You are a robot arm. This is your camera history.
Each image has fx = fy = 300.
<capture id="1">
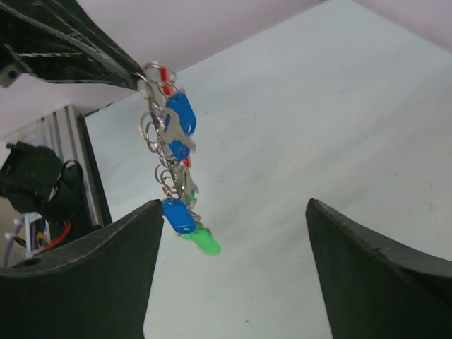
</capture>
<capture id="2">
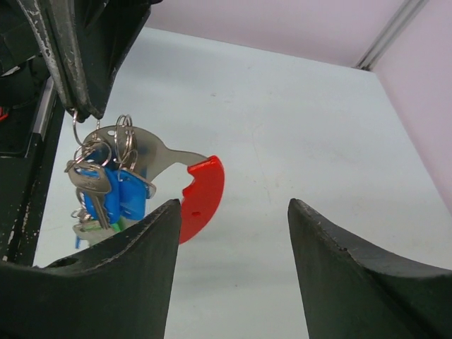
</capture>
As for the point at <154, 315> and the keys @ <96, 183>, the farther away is the keys @ <96, 183>.
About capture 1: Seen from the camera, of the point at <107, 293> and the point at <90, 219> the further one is the point at <90, 219>.
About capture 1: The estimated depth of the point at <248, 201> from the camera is 47.8 cm.
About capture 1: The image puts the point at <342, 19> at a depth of 69.4 cm.
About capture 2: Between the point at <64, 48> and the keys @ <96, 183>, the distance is 7.1 cm.
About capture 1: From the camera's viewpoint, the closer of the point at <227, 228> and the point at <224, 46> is the point at <227, 228>.
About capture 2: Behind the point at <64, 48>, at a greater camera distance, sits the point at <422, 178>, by 48.2 cm.
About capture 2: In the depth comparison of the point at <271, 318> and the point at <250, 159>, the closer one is the point at <271, 318>.
